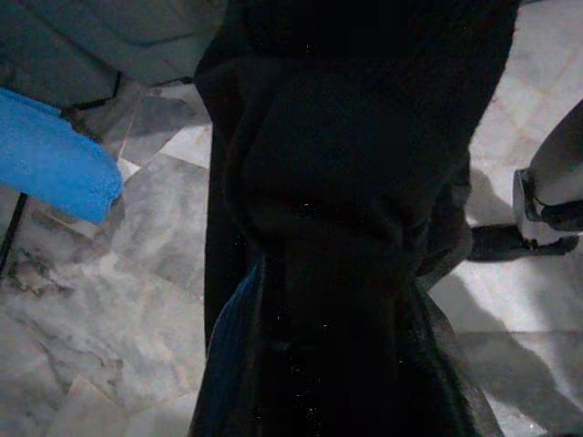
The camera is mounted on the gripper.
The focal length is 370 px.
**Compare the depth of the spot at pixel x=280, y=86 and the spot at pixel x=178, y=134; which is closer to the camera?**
The spot at pixel x=280, y=86 is nearer.

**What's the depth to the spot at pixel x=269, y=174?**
That's 6.3 centimetres.

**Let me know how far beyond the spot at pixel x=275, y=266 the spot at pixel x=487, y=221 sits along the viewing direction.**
Approximately 63.4 centimetres.

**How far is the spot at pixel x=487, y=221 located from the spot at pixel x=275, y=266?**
Looks like 73.5 centimetres.

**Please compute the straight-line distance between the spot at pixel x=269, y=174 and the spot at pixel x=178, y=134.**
It comes to 105.0 centimetres.

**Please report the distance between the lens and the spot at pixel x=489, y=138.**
Its depth is about 75.2 centimetres.

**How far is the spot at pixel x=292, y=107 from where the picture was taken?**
It's about 6.0 centimetres away.

